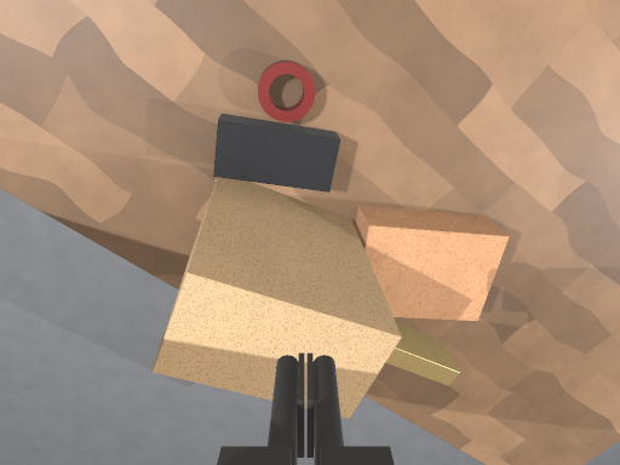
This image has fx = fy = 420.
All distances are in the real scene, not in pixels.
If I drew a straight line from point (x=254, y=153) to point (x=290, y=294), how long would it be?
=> 6 inches.
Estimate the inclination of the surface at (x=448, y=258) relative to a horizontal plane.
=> 0°.
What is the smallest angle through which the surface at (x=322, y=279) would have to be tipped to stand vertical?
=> 0°.
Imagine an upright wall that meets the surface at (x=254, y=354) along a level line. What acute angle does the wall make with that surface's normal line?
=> 0°.
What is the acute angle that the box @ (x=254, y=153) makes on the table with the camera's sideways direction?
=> 10°.
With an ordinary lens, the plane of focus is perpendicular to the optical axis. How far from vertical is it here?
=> 63°.
